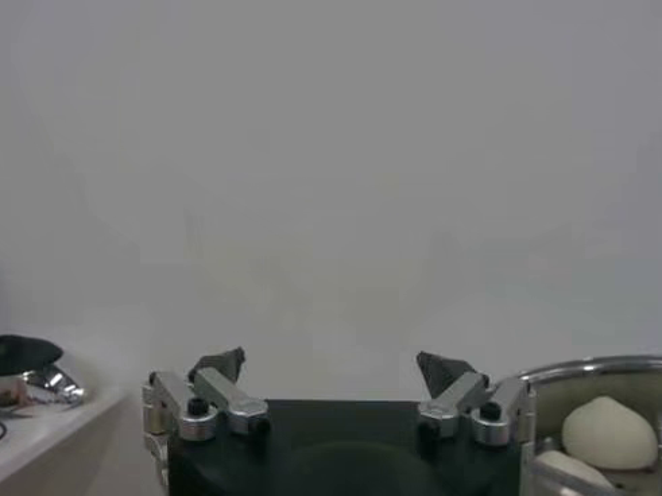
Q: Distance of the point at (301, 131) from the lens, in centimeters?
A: 66.1 centimeters
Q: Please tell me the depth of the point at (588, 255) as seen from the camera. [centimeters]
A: 64.7 centimeters
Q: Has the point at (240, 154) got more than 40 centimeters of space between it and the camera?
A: Yes
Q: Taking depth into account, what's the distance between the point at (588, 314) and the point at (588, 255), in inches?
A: 3.4 inches
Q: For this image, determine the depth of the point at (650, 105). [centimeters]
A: 63.0 centimeters
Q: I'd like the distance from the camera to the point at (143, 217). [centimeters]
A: 68.3 centimeters
